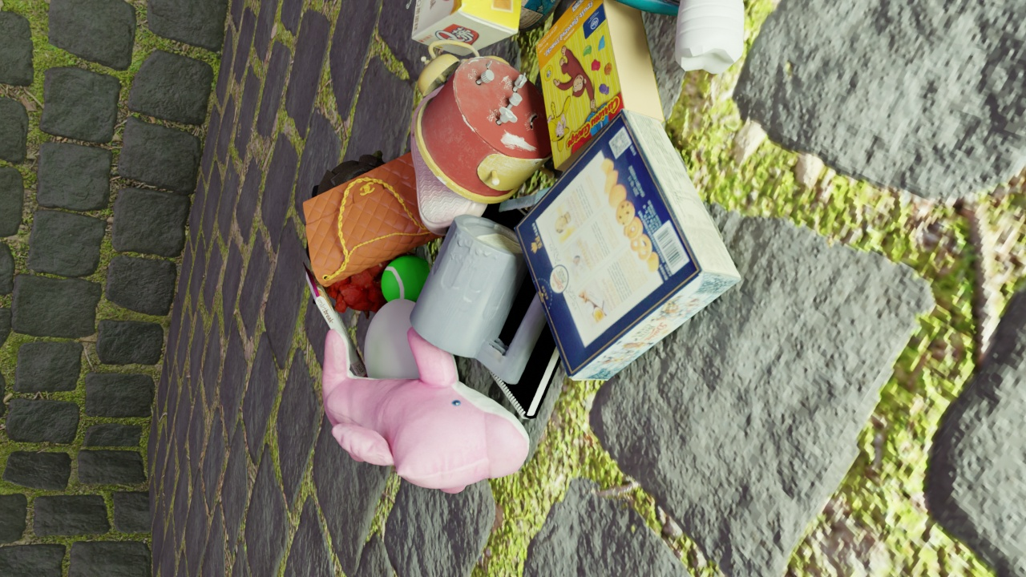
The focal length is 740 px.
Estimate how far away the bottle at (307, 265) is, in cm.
113.6
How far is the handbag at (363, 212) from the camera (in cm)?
83.8
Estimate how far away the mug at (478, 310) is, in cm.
65.2
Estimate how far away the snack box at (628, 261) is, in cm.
53.9
